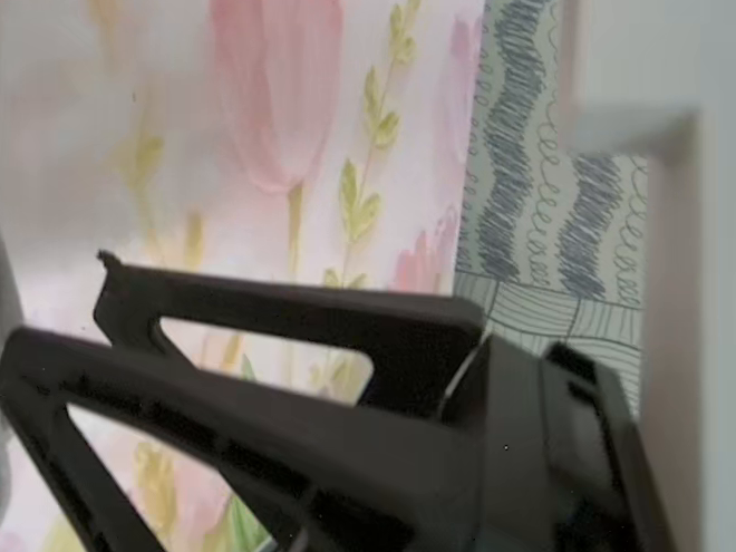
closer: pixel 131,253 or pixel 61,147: Pixel 61,147
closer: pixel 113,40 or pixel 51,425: Pixel 51,425
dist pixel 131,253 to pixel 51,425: 10.6 centimeters
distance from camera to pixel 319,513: 12.0 centimeters
